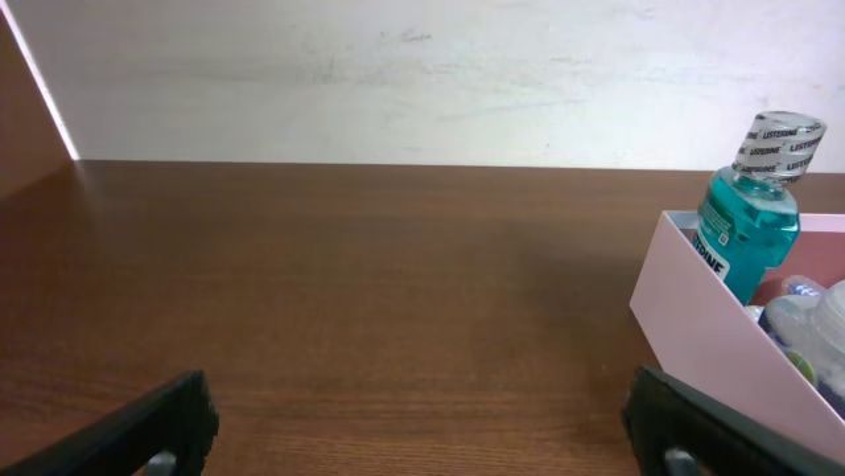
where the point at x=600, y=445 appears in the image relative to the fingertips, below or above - below
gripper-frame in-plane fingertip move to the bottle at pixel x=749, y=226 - 18.3 centimetres right, 2.6 centimetres down
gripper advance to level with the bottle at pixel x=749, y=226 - 14.7 centimetres
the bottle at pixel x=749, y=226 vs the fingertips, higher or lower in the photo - higher
